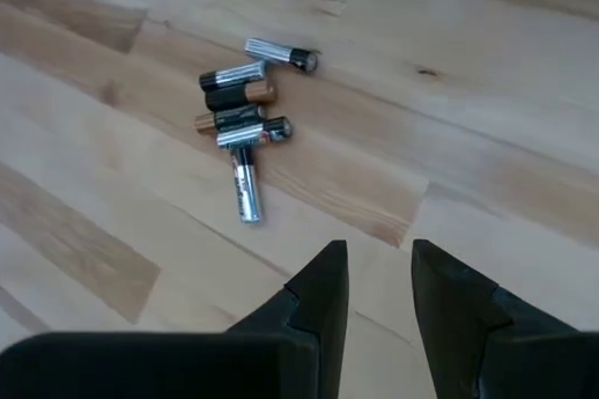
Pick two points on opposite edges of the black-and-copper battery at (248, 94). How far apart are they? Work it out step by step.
Physical size: about 5.0 cm
Opposite edges: (206, 101), (276, 90)
Size in the image = sqrt((276 - 206)^2 + (101 - 90)^2) = 71 px
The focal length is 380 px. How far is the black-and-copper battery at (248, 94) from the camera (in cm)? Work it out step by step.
Depth = focal length * physical size / size in the image = 380 * 5.0 / 71 = 26.8 cm
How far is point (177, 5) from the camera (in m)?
0.291
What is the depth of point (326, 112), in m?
0.240
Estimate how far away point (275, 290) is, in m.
0.236
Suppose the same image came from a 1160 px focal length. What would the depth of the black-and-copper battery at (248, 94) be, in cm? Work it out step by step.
Depth = focal length * physical size / size in the image = 1160 * 5.0 / 71 = 81.7 cm
